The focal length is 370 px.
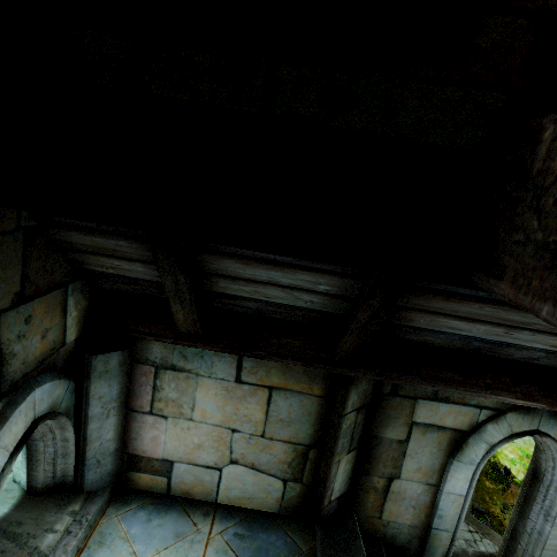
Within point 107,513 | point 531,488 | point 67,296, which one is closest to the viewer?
point 67,296

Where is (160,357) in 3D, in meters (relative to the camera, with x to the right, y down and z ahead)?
(-0.97, 0.64, 3.06)

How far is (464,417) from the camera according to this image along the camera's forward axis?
3323 mm

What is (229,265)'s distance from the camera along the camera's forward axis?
222 centimetres

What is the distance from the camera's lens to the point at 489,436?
333cm

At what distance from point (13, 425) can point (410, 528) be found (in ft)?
11.6

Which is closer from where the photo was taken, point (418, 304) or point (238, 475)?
point (418, 304)

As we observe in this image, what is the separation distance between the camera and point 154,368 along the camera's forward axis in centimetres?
309

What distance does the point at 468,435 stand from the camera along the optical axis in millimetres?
3349

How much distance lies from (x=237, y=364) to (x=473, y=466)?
240 centimetres

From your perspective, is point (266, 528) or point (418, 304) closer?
point (418, 304)

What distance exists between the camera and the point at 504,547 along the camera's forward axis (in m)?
3.99

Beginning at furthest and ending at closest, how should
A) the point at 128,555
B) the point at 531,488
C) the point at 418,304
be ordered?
1. the point at 531,488
2. the point at 128,555
3. the point at 418,304

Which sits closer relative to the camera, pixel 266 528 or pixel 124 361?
pixel 124 361

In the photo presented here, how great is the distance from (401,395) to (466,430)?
704mm

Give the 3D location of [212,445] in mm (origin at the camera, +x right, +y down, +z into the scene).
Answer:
(-569, 1442, 3239)

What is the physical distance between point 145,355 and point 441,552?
3.43 meters

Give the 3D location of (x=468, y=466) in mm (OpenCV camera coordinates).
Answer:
(1757, 1732, 3413)

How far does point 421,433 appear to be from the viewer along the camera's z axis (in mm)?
3386

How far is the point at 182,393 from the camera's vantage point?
3133mm

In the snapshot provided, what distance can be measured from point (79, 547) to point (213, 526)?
98 cm

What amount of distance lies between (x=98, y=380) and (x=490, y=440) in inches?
134

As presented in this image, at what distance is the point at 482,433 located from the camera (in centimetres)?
332
